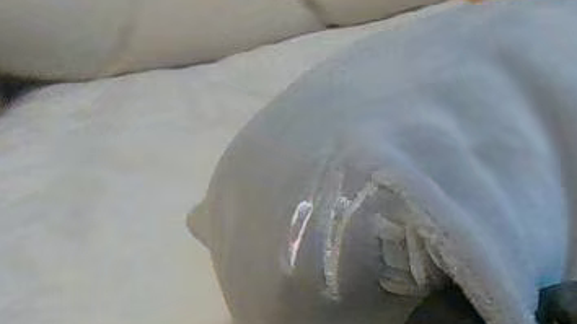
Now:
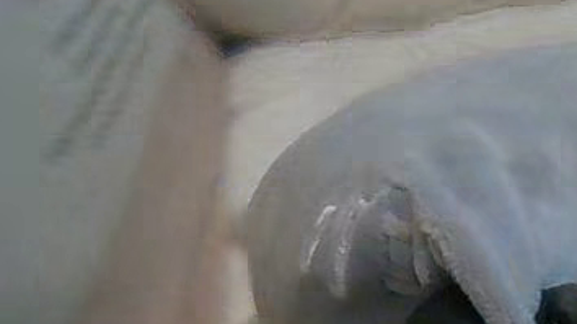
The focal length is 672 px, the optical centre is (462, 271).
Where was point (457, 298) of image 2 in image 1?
on the gripper
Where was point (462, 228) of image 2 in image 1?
moved
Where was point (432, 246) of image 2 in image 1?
moved
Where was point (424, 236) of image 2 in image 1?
moved
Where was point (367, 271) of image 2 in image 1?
moved
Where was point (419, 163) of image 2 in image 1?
moved
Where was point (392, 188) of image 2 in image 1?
moved
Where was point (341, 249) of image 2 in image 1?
moved
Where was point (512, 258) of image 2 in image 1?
moved
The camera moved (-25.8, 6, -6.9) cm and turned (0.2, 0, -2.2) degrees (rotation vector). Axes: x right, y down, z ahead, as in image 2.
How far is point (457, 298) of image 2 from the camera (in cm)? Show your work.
Match in image 1: it moves with the camera, so can't triangulate
Depth by eye ≈ 8.0 cm
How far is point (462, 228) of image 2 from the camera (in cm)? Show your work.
Match in image 1: it moved, so can't triangulate
Depth by eye ≈ 7.9 cm
